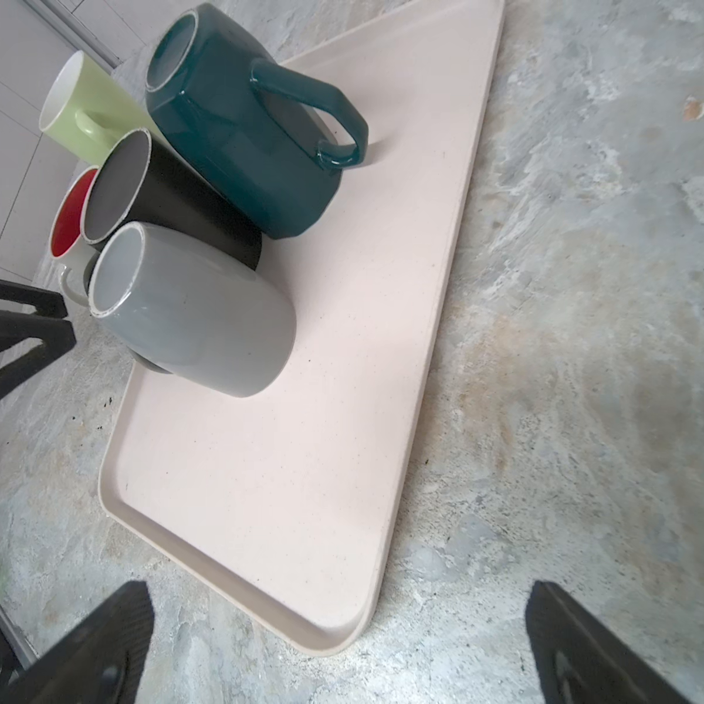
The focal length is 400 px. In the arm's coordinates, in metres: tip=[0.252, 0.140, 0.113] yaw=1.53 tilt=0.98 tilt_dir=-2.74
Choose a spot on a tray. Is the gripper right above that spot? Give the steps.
Tray: at (260, 485)
Where the gripper would land: (467, 575)
Error right in the picture ~ -0.128 m
Error up in the picture ~ 0.044 m
Picture right, in the arm's axes = (cos(yaw), sin(yaw)) = (cos(1.53), sin(1.53)) = (0.041, 0.999)
Picture up, in the arm's axes = (-sin(yaw), cos(yaw)) = (-0.999, 0.041)
Move = error right * picture right + error up * picture up = -0.128 * (0.041, 0.999) + 0.044 * (-0.999, 0.041) = (-0.049, -0.126) m
Goal = tip + move = (0.252, 0.140) + (-0.049, -0.126) = (0.203, 0.014) m
Distance to move = sqrt((-0.049)**2 + (-0.126)**2) = 0.135 m
Lined up (within 0.02 m)? 0.135 >= 0.02, so no
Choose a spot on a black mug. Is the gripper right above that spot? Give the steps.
Black mug: at (146, 189)
Where the gripper would land: (467, 575)
Error right in the picture ~ -0.146 m
Error up in the picture ~ 0.201 m
Picture right, in the arm's axes = (cos(yaw), sin(yaw)) = (cos(1.53), sin(1.53)) = (0.041, 0.999)
Picture up, in the arm's axes = (-sin(yaw), cos(yaw)) = (-0.999, 0.041)
Move = error right * picture right + error up * picture up = -0.146 * (0.041, 0.999) + 0.201 * (-0.999, 0.041) = (-0.207, -0.138) m
Goal = tip + move = (0.252, 0.140) + (-0.207, -0.138) = (0.045, 0.002) m
Distance to move = sqrt((-0.207)**2 + (-0.138)**2) = 0.249 m
Lined up (within 0.02 m)? 0.249 >= 0.02, so no
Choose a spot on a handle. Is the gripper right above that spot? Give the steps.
Handle: at (271, 79)
Where the gripper would land: (467, 575)
Error right in the picture ~ -0.056 m
Error up in the picture ~ 0.237 m
Picture right, in the arm's axes = (cos(yaw), sin(yaw)) = (cos(1.53), sin(1.53)) = (0.041, 0.999)
Picture up, in the arm's axes = (-sin(yaw), cos(yaw)) = (-0.999, 0.041)
Move = error right * picture right + error up * picture up = -0.056 * (0.041, 0.999) + 0.237 * (-0.999, 0.041) = (-0.239, -0.046) m
Goal = tip + move = (0.252, 0.140) + (-0.239, -0.046) = (0.013, 0.094) m
Distance to move = sqrt((-0.239)**2 + (-0.046)**2) = 0.243 m
Lined up (within 0.02 m)? 0.243 >= 0.02, so no
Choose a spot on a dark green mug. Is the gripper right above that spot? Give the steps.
Dark green mug: at (224, 101)
Where the gripper would land: (467, 575)
Error right in the picture ~ -0.080 m
Error up in the picture ~ 0.227 m
Picture right, in the arm's axes = (cos(yaw), sin(yaw)) = (cos(1.53), sin(1.53)) = (0.041, 0.999)
Picture up, in the arm's axes = (-sin(yaw), cos(yaw)) = (-0.999, 0.041)
Move = error right * picture right + error up * picture up = -0.080 * (0.041, 0.999) + 0.227 * (-0.999, 0.041) = (-0.230, -0.071) m
Goal = tip + move = (0.252, 0.140) + (-0.230, -0.071) = (0.022, 0.069) m
Distance to move = sqrt((-0.230)**2 + (-0.071)**2) = 0.241 m
Lined up (within 0.02 m)? 0.241 >= 0.02, so no
